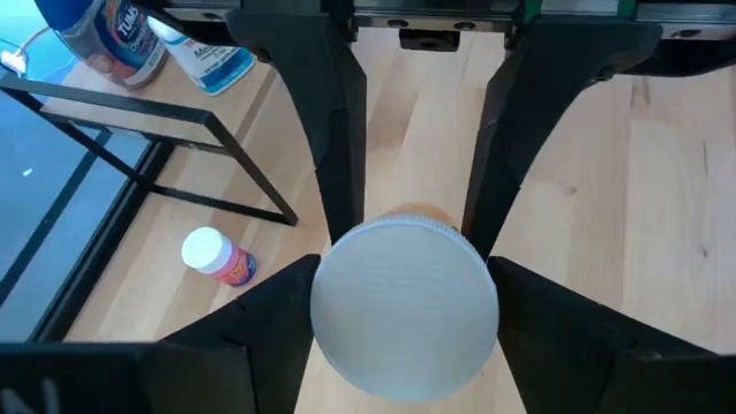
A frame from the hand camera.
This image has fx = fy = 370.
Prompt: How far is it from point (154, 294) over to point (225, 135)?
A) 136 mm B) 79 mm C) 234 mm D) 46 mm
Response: C)

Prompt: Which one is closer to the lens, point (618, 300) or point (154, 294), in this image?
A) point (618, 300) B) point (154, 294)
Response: A)

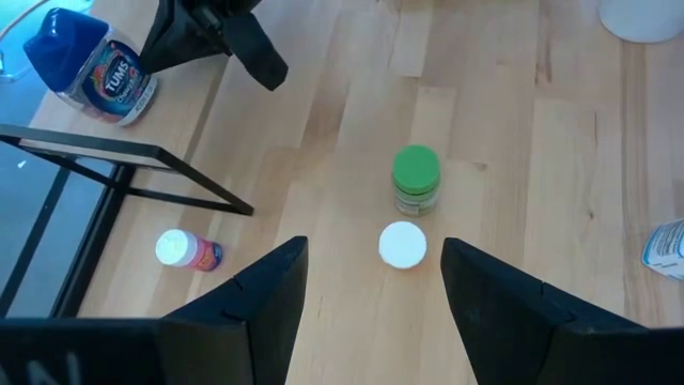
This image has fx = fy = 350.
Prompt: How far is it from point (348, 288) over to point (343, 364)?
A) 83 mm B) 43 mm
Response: A)

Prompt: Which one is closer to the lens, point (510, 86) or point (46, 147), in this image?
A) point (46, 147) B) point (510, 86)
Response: A)

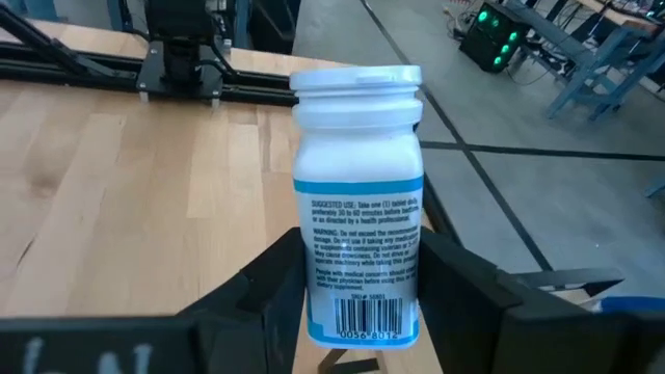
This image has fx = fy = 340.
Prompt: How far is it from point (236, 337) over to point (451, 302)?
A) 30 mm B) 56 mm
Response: B)

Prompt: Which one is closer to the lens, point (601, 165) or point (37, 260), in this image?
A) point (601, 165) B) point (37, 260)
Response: B)

